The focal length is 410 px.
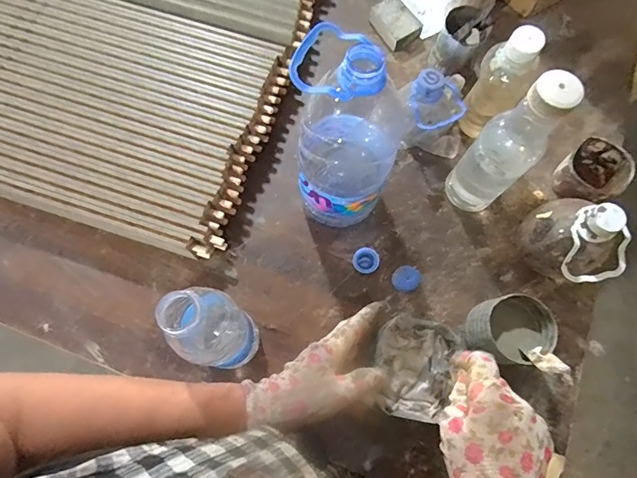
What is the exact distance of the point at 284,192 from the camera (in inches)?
20.97

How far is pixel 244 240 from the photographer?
1.679 feet

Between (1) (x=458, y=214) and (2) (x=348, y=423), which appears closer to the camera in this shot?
(2) (x=348, y=423)

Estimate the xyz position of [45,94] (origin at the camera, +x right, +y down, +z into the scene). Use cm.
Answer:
(-33.4, -17.7, 50.0)

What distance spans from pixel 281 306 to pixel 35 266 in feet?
0.979

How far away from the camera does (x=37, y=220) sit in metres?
0.506

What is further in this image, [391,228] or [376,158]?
[391,228]

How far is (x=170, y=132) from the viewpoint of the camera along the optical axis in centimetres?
50.3

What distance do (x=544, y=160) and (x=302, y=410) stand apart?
0.458 meters

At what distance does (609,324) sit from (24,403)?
1685mm

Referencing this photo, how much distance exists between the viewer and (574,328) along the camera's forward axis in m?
0.495

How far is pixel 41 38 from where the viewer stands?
0.520m

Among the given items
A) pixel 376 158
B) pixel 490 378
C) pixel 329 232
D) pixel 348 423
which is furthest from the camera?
pixel 329 232

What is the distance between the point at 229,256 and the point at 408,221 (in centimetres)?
23.1

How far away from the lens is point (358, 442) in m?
0.449

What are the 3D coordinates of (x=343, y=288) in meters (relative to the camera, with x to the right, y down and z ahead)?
(0.030, 0.060, 0.498)

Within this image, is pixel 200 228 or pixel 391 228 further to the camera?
pixel 391 228

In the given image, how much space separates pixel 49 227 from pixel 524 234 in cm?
57.6

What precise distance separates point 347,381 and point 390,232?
21.4 centimetres

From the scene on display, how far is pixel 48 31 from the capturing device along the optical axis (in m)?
0.523

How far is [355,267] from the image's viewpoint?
50.4cm

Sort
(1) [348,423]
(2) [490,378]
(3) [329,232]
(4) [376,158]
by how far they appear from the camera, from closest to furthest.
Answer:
(2) [490,378]
(4) [376,158]
(1) [348,423]
(3) [329,232]

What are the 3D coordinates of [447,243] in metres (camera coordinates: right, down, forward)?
(0.163, 0.005, 0.518)
